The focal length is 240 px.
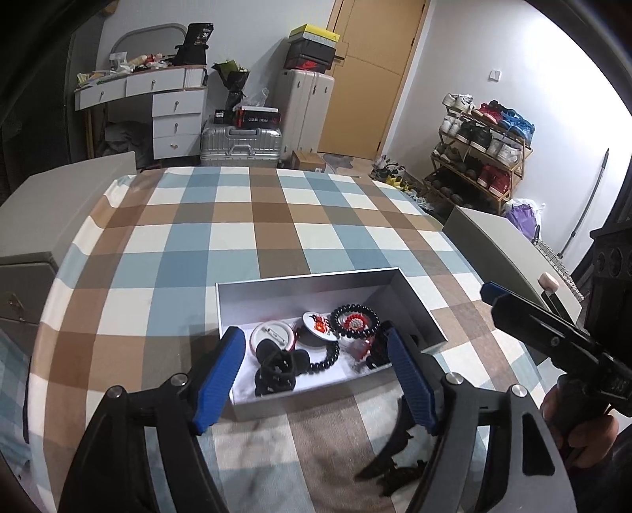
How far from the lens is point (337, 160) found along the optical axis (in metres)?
2.060

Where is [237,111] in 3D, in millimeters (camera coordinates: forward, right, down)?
(1110, -449, -899)

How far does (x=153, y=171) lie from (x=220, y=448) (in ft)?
1.719

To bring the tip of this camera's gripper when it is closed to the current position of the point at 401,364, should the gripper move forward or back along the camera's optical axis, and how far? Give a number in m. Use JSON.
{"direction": "back", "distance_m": 0.038}

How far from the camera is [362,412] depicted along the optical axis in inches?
7.44

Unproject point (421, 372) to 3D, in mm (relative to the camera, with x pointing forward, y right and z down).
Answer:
(77, 38, 37)

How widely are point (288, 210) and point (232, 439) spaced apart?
34.4 centimetres

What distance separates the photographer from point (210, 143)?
1.134 meters

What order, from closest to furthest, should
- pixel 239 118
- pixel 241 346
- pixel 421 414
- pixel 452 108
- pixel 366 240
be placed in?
pixel 421 414 → pixel 241 346 → pixel 366 240 → pixel 239 118 → pixel 452 108

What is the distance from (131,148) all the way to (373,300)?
1.875 m

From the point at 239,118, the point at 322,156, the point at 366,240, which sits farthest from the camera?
the point at 322,156

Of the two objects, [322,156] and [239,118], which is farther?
[322,156]

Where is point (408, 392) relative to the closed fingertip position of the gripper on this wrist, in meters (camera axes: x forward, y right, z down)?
(-0.050, 0.036, 0.012)

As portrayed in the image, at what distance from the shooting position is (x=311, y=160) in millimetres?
1418

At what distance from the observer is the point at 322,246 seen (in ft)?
1.153

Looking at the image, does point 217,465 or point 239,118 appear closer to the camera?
point 217,465

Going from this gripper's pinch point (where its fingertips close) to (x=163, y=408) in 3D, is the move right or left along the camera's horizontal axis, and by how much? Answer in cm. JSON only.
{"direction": "left", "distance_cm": 4.6}

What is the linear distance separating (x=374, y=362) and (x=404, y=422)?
0.224 feet

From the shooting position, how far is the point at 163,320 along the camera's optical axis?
0.206 m

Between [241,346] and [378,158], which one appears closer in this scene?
[241,346]

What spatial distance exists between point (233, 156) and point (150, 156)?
2.305 ft

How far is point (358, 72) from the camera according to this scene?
1615mm

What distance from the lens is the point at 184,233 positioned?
304 millimetres

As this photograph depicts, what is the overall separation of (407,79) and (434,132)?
69.1 centimetres

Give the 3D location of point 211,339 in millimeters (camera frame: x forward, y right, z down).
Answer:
(208, -99, 66)

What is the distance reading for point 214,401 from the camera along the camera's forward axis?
70 mm

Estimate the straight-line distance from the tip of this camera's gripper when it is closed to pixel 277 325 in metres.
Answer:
0.108
